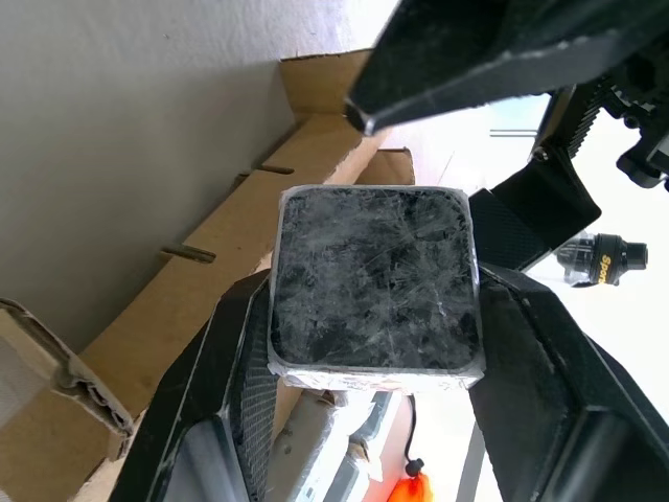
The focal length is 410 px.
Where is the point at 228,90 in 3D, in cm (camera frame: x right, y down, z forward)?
(-3.8, -5.9, 15.4)

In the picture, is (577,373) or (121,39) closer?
(577,373)

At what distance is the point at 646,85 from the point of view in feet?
0.320

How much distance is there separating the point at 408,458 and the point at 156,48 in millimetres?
396

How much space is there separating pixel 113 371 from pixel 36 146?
0.059 m

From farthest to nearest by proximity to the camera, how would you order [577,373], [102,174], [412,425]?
[412,425] > [102,174] > [577,373]

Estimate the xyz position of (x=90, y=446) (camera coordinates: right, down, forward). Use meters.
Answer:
(-0.049, 0.040, 0.082)

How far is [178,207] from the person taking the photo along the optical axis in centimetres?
14.0

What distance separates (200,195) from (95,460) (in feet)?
0.299

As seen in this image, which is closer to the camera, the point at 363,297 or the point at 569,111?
the point at 363,297

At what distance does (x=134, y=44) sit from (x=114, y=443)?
107 mm

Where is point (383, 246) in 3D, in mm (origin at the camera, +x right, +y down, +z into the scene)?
(11, 0, 87)

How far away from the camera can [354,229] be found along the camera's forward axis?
0.089 metres

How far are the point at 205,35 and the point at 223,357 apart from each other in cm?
12.1

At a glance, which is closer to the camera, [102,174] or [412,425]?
[102,174]

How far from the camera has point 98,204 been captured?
0.116m

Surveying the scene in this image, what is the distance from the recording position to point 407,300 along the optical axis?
0.266 ft

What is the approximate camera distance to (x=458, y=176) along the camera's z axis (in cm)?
43.4

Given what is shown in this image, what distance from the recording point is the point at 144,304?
119 mm

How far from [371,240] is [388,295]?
1.3cm

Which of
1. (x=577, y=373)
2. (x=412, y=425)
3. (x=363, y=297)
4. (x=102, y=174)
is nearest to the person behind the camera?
(x=577, y=373)

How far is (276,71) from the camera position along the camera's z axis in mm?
176

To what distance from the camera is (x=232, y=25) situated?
15.2 centimetres
